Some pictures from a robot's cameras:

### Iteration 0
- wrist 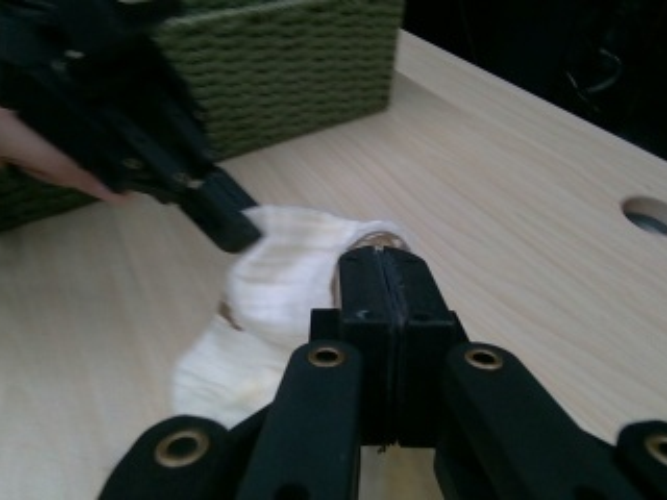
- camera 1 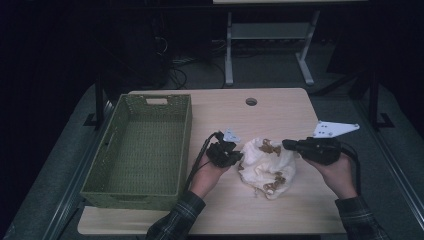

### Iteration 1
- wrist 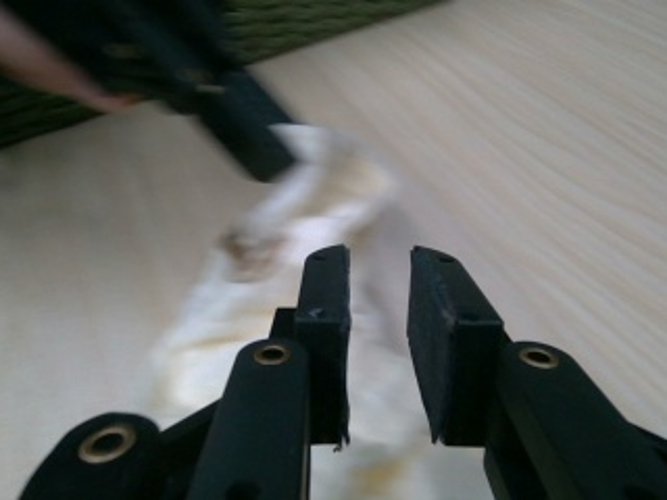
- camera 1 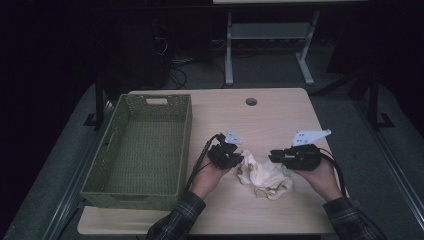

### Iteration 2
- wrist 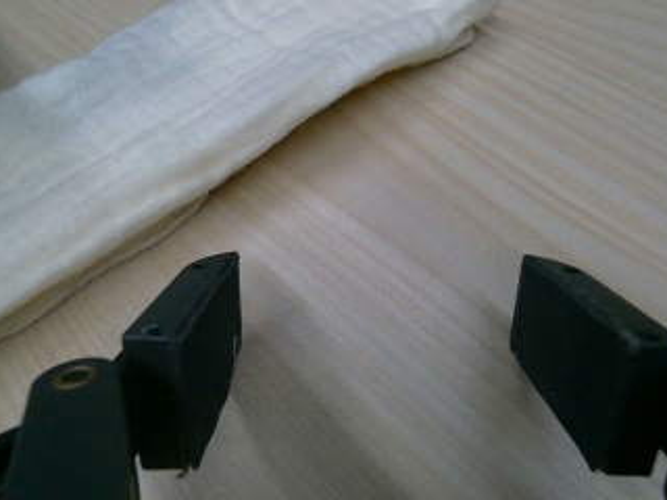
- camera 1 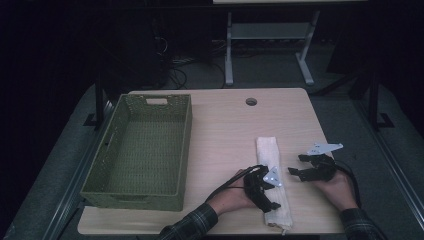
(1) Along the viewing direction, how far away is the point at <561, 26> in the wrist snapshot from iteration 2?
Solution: 162 millimeters
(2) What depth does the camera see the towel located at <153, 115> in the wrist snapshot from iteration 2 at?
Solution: 135 millimeters
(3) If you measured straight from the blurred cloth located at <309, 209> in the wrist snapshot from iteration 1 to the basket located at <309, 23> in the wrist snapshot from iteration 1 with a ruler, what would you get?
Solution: 236 millimeters
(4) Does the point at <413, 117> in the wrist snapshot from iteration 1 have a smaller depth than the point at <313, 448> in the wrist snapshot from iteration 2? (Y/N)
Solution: N
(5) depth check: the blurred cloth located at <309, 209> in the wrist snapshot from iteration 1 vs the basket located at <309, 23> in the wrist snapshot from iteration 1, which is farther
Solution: the basket
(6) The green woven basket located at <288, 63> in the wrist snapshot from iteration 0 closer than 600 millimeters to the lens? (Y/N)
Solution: Y
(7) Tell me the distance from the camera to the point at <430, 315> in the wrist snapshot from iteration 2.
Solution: 112 millimeters
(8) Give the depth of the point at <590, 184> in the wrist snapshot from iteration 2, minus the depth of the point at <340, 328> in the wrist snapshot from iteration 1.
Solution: 57 millimeters
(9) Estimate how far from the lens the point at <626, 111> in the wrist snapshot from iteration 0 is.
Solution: 1567 millimeters
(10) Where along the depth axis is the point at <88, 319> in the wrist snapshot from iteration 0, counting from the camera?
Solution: 280 millimeters
